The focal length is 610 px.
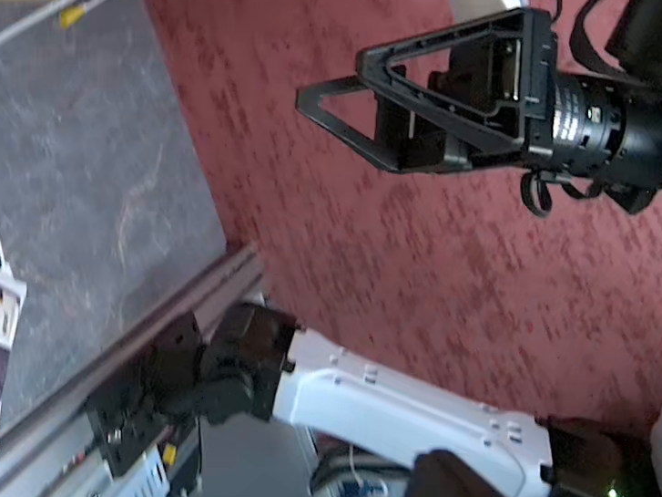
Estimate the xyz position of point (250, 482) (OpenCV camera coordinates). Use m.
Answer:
(-0.099, 0.246, 0.759)

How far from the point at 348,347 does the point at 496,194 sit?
26.6 cm

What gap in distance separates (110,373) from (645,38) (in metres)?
0.454

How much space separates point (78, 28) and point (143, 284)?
27.5 centimetres

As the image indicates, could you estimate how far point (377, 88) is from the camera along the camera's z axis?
33.0 centimetres

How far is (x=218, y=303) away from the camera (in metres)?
0.777

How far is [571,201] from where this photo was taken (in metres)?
0.794

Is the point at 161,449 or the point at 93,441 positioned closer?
the point at 93,441

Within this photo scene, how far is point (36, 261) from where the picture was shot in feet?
1.638

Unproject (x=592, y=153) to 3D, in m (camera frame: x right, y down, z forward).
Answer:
(0.131, -0.052, 0.396)

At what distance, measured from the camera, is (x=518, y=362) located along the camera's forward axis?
864 mm

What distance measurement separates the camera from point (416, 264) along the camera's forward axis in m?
0.857

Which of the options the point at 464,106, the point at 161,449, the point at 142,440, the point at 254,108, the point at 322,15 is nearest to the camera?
the point at 464,106

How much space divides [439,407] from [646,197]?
0.212m

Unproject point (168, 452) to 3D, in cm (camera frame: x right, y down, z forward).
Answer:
(-15.9, 18.6, 61.9)

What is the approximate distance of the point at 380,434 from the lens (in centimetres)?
54.7

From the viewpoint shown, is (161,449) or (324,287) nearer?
(161,449)

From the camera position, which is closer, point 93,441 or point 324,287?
point 93,441

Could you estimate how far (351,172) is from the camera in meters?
0.840

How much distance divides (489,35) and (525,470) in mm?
316

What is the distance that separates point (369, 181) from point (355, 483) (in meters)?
0.421

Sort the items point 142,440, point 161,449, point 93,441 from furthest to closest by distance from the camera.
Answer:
1. point 161,449
2. point 142,440
3. point 93,441

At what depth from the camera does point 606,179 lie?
1.360ft
